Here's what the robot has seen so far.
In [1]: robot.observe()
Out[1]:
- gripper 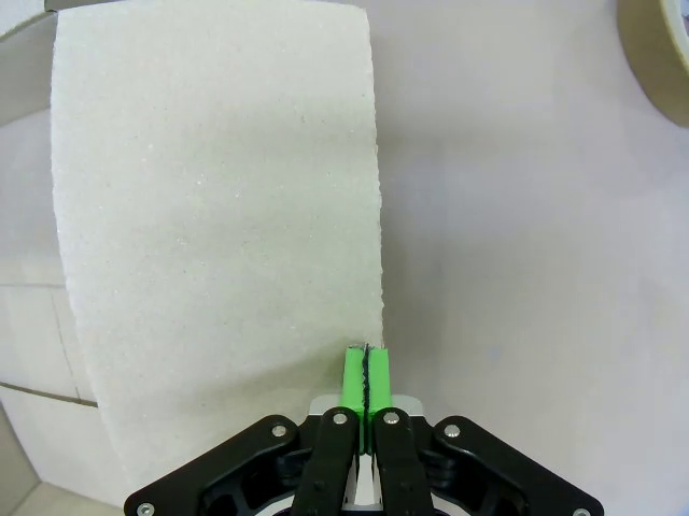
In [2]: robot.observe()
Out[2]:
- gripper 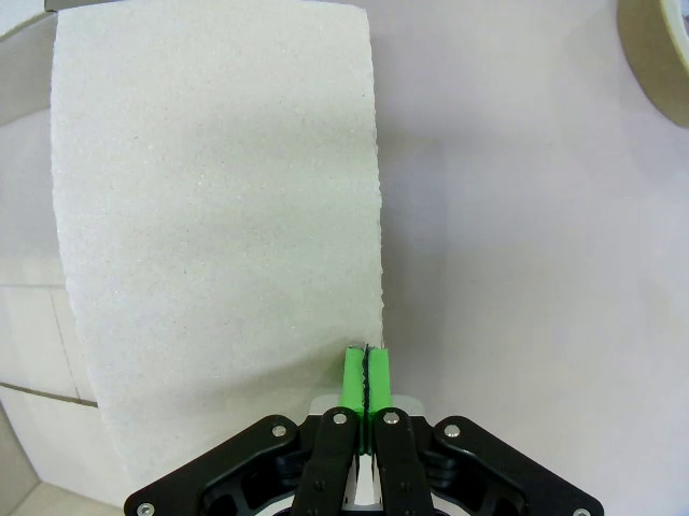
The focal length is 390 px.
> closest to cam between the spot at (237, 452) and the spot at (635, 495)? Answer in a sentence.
Pretty sure it's the spot at (237, 452).
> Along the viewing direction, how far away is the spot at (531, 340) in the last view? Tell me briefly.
8.3 inches from the camera.
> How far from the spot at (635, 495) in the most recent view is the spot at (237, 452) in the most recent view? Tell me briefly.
Just about 14.3 inches.
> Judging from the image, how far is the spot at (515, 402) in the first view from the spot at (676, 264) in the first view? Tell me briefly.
~5.8 inches
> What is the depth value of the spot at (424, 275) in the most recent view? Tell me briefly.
Roughly 8.2 inches from the viewpoint.
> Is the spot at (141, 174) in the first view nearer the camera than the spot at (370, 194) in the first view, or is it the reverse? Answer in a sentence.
The spot at (141, 174) in the first view is in front.
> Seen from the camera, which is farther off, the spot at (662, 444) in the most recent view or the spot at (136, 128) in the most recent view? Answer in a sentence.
The spot at (662, 444) in the most recent view is further.
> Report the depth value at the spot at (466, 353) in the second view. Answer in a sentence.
The spot at (466, 353) in the second view sits about 8.5 inches away.
